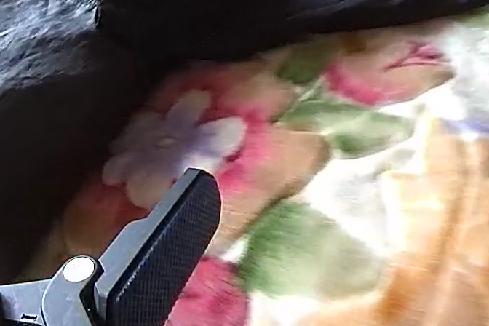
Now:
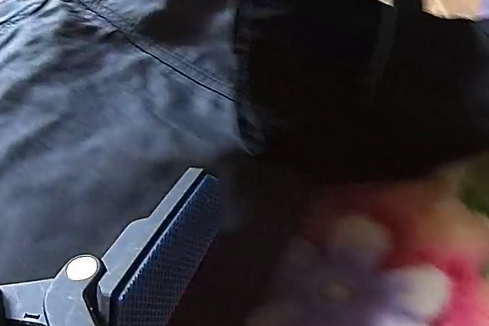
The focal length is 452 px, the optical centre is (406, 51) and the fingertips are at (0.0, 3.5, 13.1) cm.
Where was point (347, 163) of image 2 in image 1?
[184, 49]
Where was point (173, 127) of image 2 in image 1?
[55, 22]
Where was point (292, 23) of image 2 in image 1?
out of view
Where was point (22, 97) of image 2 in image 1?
out of view
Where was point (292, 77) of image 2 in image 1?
out of view
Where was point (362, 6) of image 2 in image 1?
out of view
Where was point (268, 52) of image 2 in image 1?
out of view
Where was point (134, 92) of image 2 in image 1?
[37, 9]
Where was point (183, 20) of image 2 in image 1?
out of view
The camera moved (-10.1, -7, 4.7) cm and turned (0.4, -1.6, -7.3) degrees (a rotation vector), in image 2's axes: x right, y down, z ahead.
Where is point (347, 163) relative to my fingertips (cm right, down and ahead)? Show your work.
Match in image 1: (184, 49)
Lens distortion: too large to triangulate
Estimated depth: about 21.3 cm
Right of the camera: about -2.9 cm
Down from the camera: about 5.4 cm
From the fingertips = (right, down, depth) - fingertips = (-2.9, 5.4, 21.3) - (0.0, 3.5, 13.1) = (-2.9, 1.9, 8.2) cm
Would closing now pinch that exact spot? no
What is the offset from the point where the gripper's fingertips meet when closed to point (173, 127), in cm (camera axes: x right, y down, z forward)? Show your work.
Match in image 1: (55, 22)
Lens distortion: too large to triangulate
Estimated depth: about 16.2 cm
Right of the camera: about -9.3 cm
Down from the camera: about 3.1 cm
From the fingertips = (right, down, depth) - fingertips = (-9.3, 3.1, 16.2) - (0.0, 3.5, 13.1) = (-9.3, -0.4, 3.1) cm
Would closing now pinch that exact spot? no
